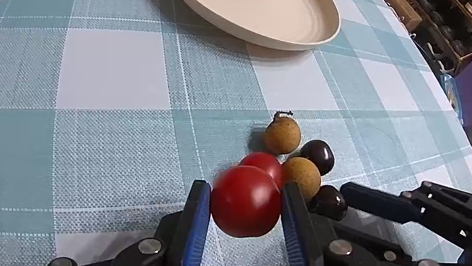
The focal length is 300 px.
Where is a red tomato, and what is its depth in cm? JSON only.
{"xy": [243, 197], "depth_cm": 12.1}
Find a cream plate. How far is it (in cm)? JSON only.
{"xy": [297, 17], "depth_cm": 35.4}
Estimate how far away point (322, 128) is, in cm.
27.1
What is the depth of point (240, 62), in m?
0.275
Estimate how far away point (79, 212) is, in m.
0.151
